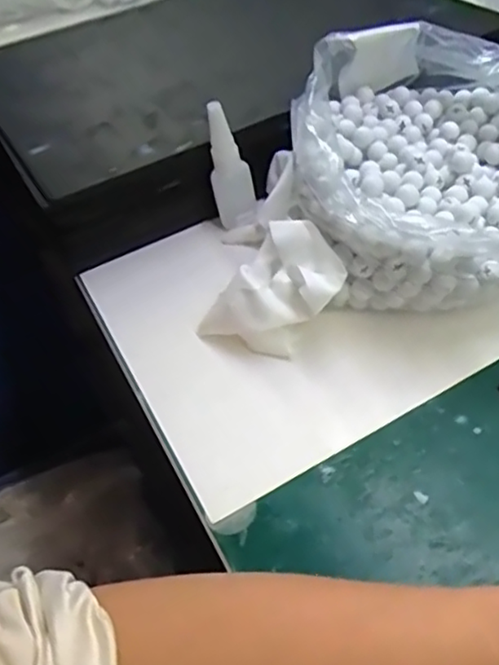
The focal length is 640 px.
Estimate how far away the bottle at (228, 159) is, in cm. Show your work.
Edges: (215, 100), (240, 225)
Actual size ≈ 10.3 cm
Apparent size = √((240 − 215)² + (225 − 100)²) = 127 px
Distance = focal length × actual size / apparent size = 640 × 10.3 / 127 = 51.9 cm
